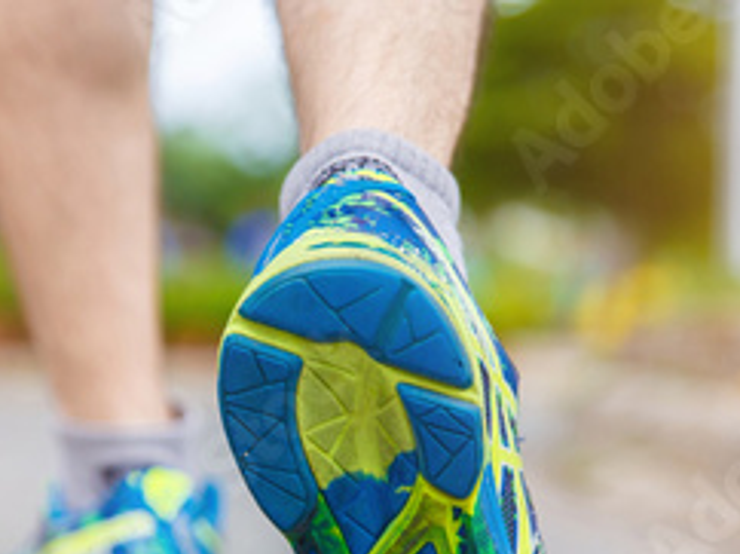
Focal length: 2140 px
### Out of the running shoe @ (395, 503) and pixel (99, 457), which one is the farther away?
pixel (99, 457)

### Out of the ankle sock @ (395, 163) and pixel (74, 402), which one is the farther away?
pixel (74, 402)

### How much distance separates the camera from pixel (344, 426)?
84.9cm

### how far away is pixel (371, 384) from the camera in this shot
84.0cm

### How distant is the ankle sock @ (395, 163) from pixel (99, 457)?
33.6cm

